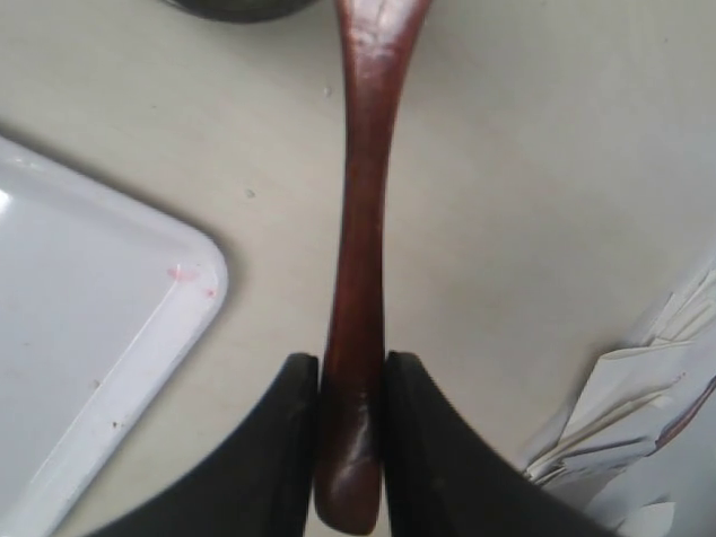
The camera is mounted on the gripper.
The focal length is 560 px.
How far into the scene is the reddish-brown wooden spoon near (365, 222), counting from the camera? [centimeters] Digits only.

9.9

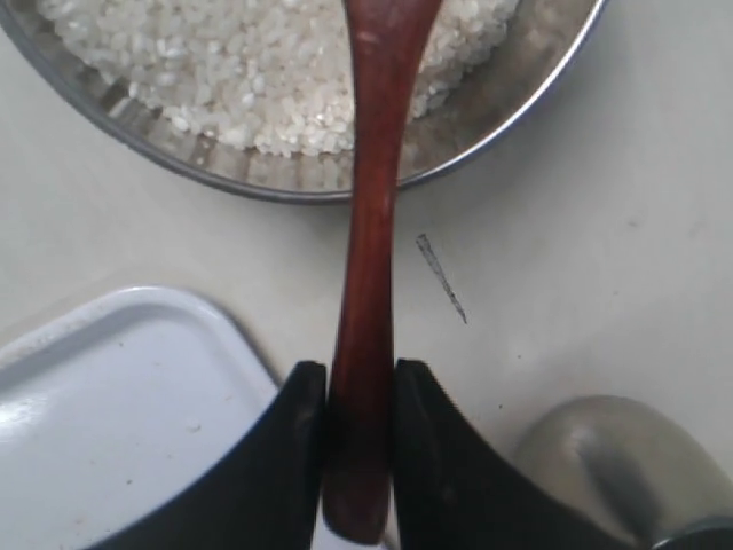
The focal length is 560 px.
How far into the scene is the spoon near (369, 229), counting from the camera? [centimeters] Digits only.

9.9

